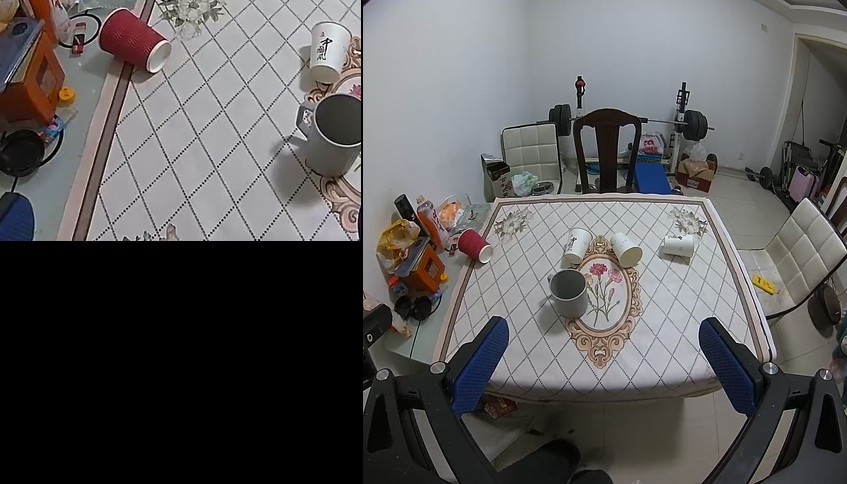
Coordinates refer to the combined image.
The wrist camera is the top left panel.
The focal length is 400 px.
Need to know the nearer one: the orange box near column 27, row 87 or the red ribbed paper cup near column 133, row 40.
the orange box
would the red ribbed paper cup near column 133, row 40 be more than 0.13 m across
True or false?
false
From the image, estimate how long the red ribbed paper cup near column 133, row 40 really is. (Unit: m)
0.126 m
